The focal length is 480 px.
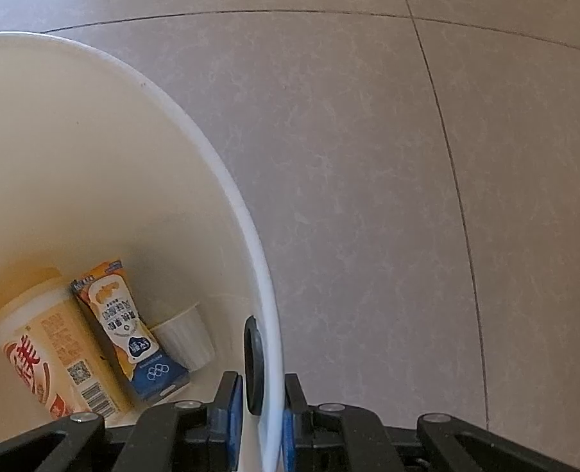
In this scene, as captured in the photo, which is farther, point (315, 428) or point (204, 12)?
point (204, 12)

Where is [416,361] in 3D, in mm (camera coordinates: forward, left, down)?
(379, -107, 105)

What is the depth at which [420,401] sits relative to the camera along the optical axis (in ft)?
1.216

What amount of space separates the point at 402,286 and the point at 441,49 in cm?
26.8

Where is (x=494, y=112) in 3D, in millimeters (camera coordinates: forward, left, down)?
(460, -218, -134)

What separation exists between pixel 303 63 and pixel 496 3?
0.289 meters

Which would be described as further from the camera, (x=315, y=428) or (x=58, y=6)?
(x=58, y=6)

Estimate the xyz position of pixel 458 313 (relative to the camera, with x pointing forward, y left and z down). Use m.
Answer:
(0.396, -0.149, 0.067)

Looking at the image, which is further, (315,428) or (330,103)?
(330,103)

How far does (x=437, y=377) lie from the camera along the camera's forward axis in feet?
1.240

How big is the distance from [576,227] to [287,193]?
312 mm

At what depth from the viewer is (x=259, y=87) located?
426mm

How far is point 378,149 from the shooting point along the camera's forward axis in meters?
0.426

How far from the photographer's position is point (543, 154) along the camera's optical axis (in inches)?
17.99

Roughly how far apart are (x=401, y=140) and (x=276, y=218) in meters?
0.143

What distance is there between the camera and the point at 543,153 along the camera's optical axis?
0.457m

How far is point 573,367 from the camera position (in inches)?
15.70

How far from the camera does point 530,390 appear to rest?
386mm

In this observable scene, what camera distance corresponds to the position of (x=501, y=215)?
0.428m

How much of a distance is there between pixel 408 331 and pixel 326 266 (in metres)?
0.088

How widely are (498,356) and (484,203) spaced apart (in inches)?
5.68
